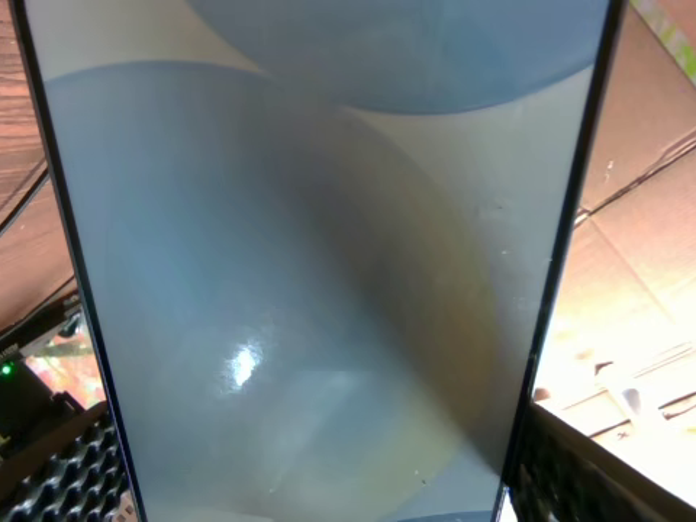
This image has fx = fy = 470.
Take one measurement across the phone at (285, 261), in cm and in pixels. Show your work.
True size ≈ 7.6 cm
Edge pixels: (74, 261), (561, 261)
Apparent size = 561 - 74 = 487 px
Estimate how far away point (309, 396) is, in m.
0.085
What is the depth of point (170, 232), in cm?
7.2
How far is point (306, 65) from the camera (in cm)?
6.2
